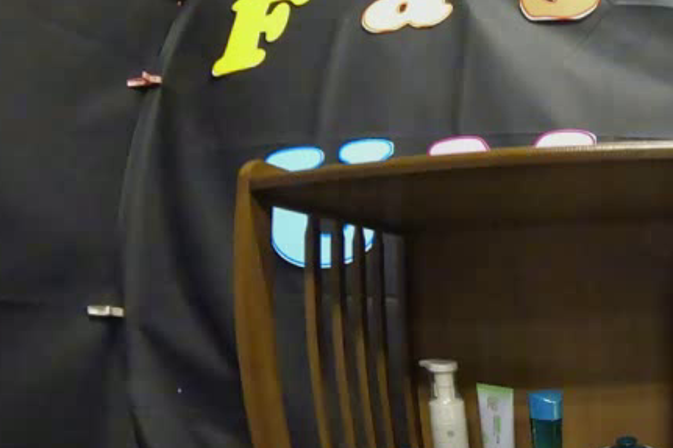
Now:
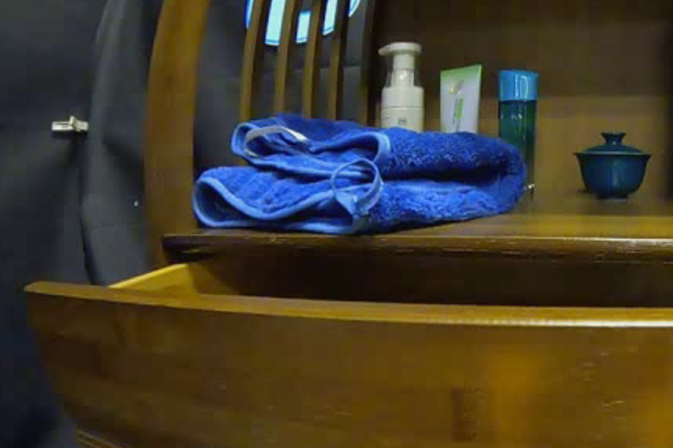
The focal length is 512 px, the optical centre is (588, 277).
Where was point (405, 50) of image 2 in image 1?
[444, 370]
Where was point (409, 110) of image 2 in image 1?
[455, 424]
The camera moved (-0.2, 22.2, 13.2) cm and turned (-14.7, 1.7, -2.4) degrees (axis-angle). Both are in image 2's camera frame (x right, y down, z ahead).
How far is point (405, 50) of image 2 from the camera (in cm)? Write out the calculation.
In image 1: (444, 370)
Lens distortion: too large to triangulate
Estimated depth ≈ 43.3 cm
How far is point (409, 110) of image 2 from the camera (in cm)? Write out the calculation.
In image 1: (455, 424)
Lens distortion: too large to triangulate
Estimated depth ≈ 45.2 cm
